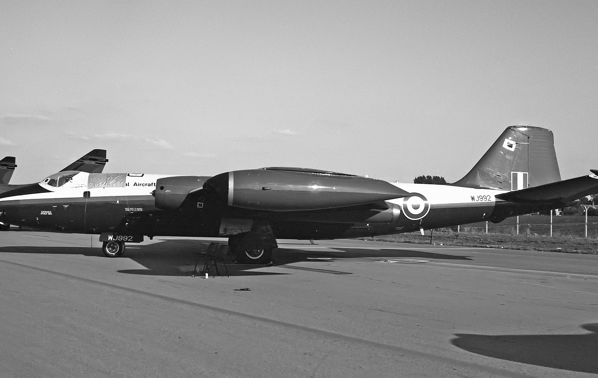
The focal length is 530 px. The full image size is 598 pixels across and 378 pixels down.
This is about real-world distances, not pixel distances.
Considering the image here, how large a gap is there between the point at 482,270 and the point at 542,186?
3.94 meters

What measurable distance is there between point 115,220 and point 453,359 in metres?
13.3

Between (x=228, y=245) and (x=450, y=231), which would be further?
(x=450, y=231)

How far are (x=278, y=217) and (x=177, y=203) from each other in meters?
3.01

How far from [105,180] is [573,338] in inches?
570

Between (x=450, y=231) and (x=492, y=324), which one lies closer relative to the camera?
(x=492, y=324)

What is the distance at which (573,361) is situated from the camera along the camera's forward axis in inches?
228

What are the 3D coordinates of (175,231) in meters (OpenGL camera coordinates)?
(-3.86, -1.32, -16.53)

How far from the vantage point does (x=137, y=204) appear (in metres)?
16.8

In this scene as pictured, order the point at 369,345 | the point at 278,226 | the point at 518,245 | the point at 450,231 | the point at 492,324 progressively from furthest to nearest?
the point at 450,231 > the point at 518,245 > the point at 278,226 > the point at 492,324 > the point at 369,345

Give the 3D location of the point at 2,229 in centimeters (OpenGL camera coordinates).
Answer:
(-1925, -266, -3443)

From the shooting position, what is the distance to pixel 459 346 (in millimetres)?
6378

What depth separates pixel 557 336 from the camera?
23.1 ft

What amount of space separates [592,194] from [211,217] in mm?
11773

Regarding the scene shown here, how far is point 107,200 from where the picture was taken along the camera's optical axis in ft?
55.1

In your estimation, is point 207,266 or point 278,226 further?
point 278,226

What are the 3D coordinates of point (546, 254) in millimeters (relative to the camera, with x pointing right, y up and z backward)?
(9936, -2642, -21180)

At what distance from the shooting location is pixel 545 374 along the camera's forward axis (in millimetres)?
5286

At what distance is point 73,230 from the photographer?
17186 mm

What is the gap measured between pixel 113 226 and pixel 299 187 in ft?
21.2

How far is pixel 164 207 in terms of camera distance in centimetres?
1562

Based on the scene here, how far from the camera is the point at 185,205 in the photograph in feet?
51.6

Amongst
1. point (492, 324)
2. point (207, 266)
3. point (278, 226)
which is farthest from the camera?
point (278, 226)
